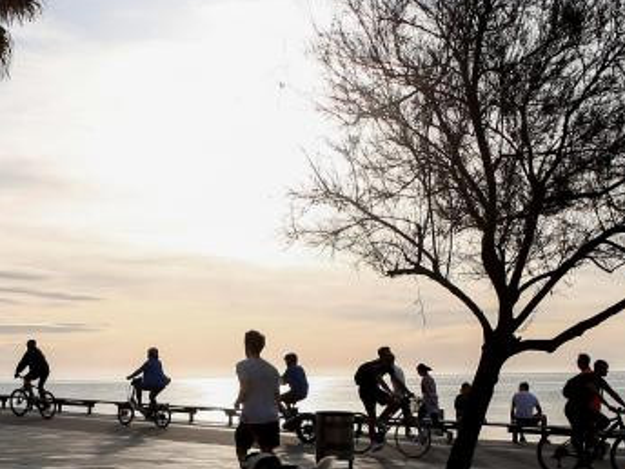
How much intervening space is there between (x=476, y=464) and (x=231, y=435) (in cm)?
820

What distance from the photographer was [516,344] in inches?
490

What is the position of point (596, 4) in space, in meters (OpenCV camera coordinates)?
(3.23, -2.61, 11.57)

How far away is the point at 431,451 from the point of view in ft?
66.8

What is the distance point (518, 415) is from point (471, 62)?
13411mm

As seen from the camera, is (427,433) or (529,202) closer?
(529,202)

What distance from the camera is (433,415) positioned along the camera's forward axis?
918 inches

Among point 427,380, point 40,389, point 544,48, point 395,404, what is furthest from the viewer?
point 40,389

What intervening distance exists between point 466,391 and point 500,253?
33.3 ft

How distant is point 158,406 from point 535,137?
1732 cm

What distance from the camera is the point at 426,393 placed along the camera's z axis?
23.1 m

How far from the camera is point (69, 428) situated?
26474mm

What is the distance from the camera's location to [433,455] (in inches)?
774

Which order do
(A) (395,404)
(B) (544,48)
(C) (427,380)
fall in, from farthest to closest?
(C) (427,380) → (A) (395,404) → (B) (544,48)

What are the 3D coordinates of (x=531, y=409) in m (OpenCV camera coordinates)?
(5.15, 4.13, 23.91)

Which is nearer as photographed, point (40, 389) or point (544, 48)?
point (544, 48)

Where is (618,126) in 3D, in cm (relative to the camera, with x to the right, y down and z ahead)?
(346, -122, 1153)

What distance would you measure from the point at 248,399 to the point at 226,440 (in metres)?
11.7

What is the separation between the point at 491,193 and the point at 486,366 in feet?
7.05

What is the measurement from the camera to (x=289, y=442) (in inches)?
872

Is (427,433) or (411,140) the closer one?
(411,140)

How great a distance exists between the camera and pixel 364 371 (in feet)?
63.8

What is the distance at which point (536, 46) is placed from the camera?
11.5 meters
